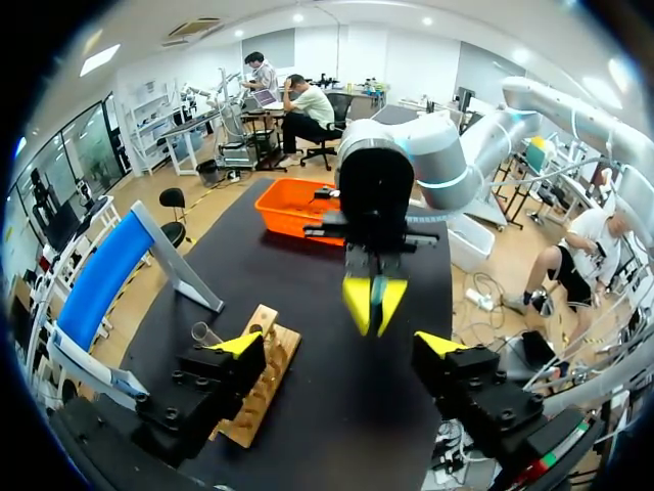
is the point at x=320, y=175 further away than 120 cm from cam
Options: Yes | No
Yes
